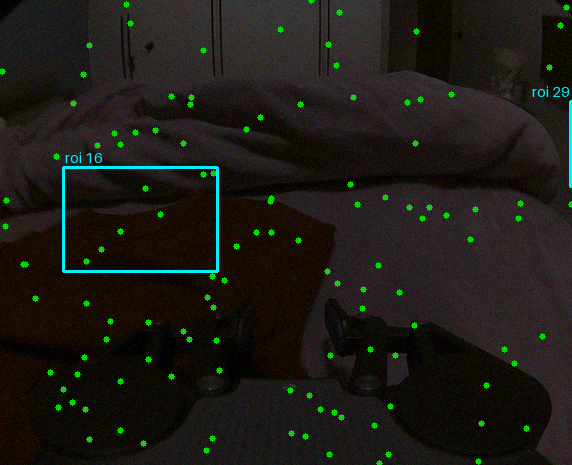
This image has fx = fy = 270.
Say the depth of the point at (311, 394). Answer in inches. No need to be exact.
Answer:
2 in
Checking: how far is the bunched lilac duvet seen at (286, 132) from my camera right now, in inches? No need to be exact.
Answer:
12 in
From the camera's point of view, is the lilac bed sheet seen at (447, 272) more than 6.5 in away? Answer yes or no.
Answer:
Yes
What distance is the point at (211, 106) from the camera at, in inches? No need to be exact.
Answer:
13 in
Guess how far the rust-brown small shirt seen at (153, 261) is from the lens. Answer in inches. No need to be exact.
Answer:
8 in
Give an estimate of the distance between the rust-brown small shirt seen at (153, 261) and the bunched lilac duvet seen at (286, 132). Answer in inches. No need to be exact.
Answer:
9 in
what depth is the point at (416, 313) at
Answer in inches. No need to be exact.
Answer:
7 in
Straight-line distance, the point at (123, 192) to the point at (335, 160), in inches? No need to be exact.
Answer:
12 in
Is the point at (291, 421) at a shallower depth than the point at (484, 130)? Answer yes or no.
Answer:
Yes
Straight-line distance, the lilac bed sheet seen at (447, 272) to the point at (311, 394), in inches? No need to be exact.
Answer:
8 in
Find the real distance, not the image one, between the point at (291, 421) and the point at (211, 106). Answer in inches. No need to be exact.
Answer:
15 in
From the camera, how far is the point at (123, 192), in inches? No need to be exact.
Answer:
13 in
